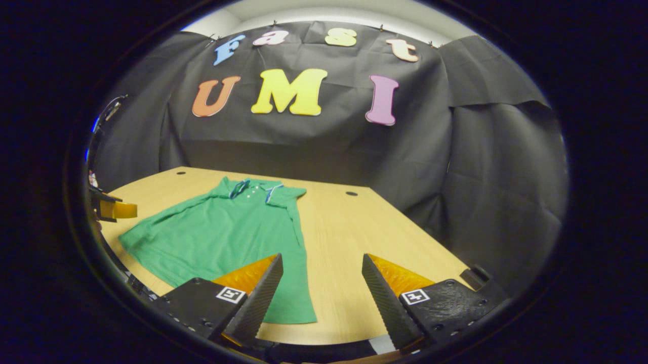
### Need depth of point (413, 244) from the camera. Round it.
34 cm

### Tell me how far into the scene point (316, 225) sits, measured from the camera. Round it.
39 cm

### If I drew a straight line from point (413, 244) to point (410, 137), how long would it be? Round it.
62 cm

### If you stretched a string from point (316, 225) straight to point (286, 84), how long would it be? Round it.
76 cm

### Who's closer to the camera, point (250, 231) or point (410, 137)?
Point (250, 231)

